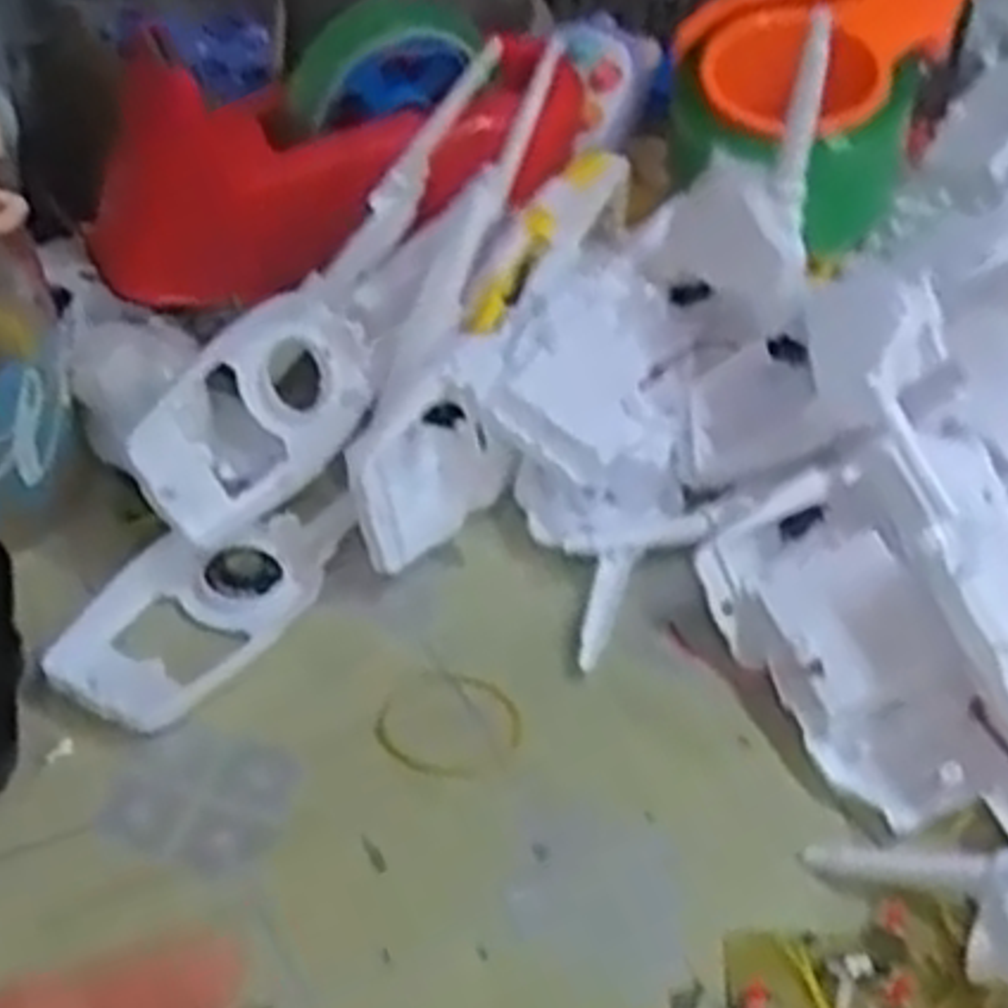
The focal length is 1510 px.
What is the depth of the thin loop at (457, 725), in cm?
51.7
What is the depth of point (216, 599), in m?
0.530
